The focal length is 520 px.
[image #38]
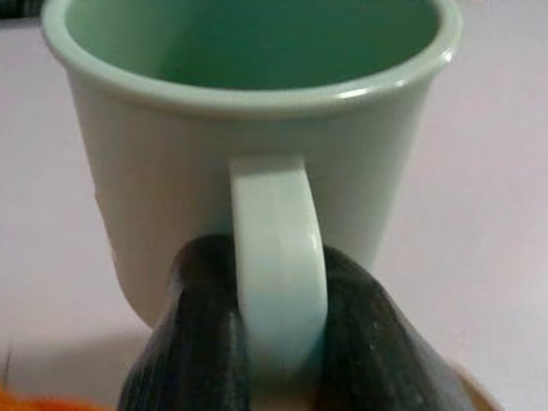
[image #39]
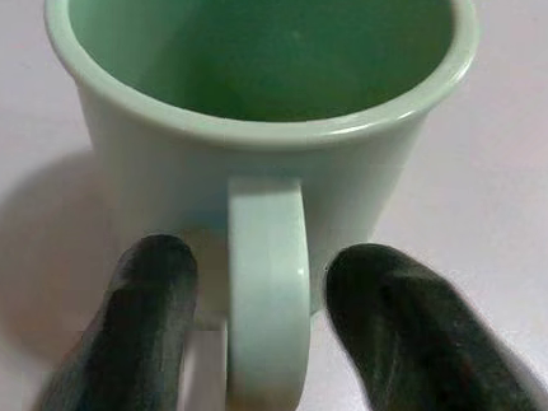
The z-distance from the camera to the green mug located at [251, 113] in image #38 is 7.6 centimetres.
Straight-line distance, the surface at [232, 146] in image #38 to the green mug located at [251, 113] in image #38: 0.7 centimetres.
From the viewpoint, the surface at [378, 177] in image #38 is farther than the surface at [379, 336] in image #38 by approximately 3.7 centimetres.
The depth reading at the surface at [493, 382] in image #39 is 6.2 centimetres.
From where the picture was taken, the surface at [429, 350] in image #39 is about 6.8 centimetres away.
